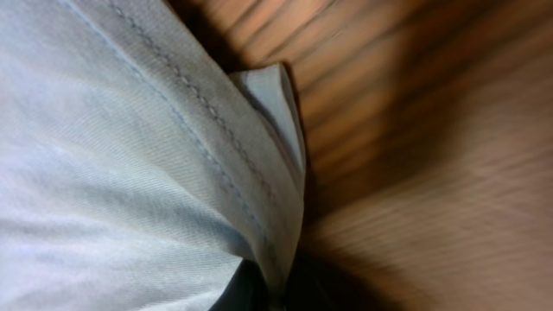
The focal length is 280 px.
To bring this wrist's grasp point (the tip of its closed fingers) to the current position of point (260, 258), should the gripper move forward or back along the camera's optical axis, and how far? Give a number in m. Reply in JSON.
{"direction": "back", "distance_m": 0.019}

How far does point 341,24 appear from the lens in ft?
0.20

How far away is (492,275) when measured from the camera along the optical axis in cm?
8.2

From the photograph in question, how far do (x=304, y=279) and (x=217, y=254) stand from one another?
1.58 inches

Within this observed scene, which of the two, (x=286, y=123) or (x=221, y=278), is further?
(x=221, y=278)

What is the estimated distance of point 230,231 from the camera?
8.8 cm

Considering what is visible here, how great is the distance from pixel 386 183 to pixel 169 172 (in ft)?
0.21

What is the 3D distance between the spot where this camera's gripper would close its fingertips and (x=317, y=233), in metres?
0.02

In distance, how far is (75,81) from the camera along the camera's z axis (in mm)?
83

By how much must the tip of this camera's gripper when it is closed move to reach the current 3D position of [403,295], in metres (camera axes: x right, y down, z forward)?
(0.046, 0.015, 0.003)

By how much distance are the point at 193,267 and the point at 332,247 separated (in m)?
0.05

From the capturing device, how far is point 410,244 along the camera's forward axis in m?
0.09

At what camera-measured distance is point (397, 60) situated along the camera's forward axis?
0.06 m

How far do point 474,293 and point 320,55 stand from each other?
0.09 meters

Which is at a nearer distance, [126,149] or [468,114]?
[468,114]

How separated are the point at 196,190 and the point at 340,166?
4.3 centimetres

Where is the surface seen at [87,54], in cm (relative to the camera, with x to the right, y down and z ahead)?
(-5.2, -2.8, 7.8)

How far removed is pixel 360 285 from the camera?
0.10 meters

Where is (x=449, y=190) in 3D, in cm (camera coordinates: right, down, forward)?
(4.6, 0.9, 7.3)

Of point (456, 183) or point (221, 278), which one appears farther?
point (221, 278)

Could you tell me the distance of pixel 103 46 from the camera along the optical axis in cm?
7.6

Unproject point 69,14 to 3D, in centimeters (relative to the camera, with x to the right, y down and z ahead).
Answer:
(-5.6, -3.8, 7.6)

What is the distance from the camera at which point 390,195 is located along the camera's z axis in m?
0.08

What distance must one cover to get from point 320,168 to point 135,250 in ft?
0.26

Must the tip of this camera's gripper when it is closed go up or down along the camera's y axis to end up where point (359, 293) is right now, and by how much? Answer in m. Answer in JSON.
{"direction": "down", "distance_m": 0.018}
